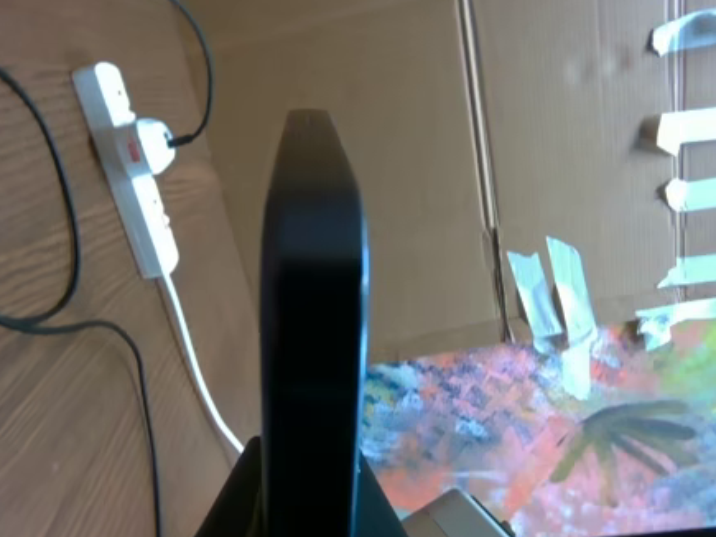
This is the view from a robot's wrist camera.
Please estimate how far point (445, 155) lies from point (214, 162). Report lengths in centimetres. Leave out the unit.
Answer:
38.2
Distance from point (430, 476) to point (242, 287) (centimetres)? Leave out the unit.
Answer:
56.1
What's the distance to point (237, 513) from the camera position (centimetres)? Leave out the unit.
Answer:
6.5
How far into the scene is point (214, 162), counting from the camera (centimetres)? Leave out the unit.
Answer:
88.7
